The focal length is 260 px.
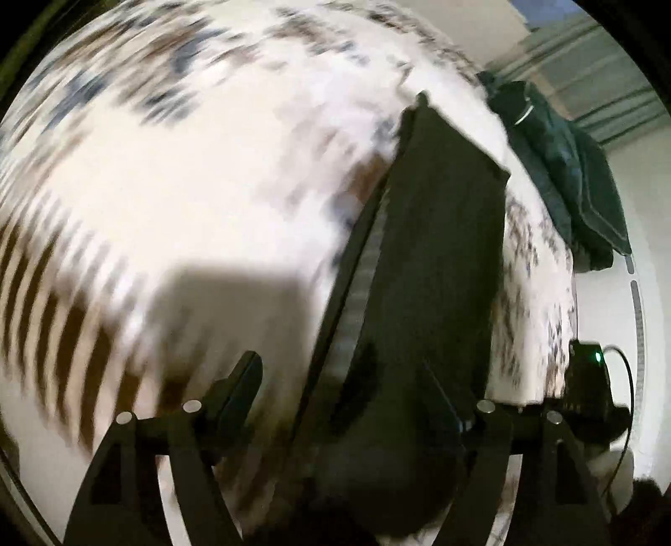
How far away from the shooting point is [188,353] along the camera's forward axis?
0.144m

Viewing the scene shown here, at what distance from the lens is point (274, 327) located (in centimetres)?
17.7

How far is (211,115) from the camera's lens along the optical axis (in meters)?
0.175

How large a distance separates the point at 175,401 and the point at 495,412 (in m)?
0.175

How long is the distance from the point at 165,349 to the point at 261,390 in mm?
72

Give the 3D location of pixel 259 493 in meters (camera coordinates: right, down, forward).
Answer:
(-0.058, 0.156, 0.141)

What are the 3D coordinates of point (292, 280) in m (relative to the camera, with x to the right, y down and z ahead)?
(-0.033, -0.004, 0.189)

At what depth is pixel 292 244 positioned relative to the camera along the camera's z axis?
19.3 cm

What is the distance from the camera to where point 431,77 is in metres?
0.335

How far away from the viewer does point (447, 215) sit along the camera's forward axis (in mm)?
266

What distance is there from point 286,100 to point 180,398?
29.0 cm

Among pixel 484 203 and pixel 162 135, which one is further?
pixel 484 203

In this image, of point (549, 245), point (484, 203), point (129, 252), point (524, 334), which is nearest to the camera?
point (129, 252)

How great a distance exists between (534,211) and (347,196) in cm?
64.1

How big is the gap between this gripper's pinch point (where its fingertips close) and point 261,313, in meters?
0.070

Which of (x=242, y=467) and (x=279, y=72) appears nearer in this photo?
(x=242, y=467)

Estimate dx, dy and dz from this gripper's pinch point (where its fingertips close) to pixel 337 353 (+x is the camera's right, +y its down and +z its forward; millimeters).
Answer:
(1, 14, 54)

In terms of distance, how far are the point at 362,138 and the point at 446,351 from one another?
0.250m

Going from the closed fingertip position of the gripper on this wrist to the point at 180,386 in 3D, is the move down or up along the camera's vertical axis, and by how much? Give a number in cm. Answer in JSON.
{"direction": "down", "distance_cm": 3.0}

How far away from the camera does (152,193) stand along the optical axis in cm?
14.4

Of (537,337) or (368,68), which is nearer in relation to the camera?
(368,68)

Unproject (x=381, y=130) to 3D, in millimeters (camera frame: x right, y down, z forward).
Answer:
(59, -202, 285)

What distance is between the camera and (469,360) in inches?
9.77

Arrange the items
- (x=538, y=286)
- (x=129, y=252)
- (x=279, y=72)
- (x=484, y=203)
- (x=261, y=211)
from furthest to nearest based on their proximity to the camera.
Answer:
(x=538, y=286)
(x=484, y=203)
(x=279, y=72)
(x=261, y=211)
(x=129, y=252)

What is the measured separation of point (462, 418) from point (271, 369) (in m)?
0.135

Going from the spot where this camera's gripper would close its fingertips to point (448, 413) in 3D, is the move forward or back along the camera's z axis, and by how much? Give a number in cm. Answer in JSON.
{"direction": "back", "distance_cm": 5.8}

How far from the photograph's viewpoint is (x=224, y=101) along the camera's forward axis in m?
0.183
